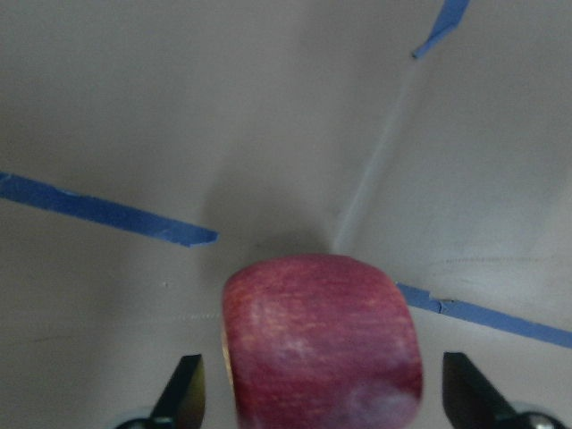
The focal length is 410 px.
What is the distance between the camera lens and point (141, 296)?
0.176m

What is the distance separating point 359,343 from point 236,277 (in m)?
0.052

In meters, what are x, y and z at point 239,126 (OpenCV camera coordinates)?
(-0.019, -0.035, 0.161)

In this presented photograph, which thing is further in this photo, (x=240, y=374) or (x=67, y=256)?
(x=67, y=256)

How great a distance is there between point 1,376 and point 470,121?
229 millimetres

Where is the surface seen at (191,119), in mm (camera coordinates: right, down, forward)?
(-37, -37, 157)

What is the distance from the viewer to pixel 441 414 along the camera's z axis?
237 millimetres

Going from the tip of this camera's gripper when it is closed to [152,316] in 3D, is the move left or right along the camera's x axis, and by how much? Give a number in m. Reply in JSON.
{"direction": "left", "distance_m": 0.072}

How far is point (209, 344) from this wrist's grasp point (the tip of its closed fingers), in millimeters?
57

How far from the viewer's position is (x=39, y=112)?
0.478 feet

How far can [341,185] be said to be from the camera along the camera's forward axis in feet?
0.585

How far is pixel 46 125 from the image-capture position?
0.484 feet

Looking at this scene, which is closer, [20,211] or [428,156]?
[20,211]

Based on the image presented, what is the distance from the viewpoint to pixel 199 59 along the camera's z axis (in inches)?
5.93

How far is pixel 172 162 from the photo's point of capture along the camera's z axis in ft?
0.527

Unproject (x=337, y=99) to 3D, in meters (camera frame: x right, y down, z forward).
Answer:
(0.020, -0.047, 0.166)

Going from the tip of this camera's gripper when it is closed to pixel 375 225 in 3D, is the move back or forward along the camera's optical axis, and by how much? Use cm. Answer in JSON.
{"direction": "forward", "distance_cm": 2.8}

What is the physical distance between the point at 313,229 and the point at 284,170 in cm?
3.0

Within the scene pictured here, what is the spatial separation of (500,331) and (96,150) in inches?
8.54

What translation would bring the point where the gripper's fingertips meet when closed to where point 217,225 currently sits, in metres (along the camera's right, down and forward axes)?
(-0.042, -0.054, 0.012)

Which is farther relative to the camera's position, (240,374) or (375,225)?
(375,225)

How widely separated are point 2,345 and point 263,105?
146 millimetres

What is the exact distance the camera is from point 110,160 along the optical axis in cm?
15.6

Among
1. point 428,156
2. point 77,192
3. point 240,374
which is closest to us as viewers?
point 240,374

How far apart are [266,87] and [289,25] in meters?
0.023

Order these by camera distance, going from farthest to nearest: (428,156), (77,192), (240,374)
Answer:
(428,156) → (77,192) → (240,374)

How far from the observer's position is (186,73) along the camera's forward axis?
151mm
